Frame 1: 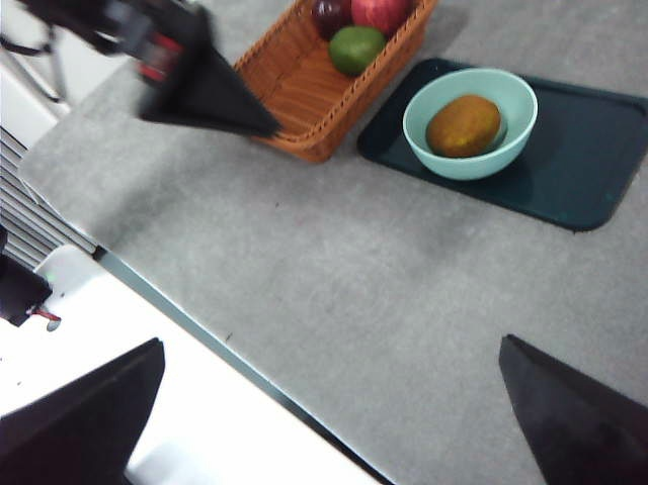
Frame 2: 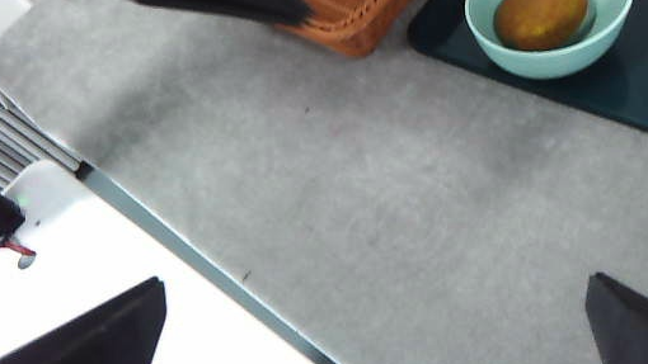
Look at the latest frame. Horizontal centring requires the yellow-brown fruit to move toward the left.
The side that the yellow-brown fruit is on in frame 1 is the right.
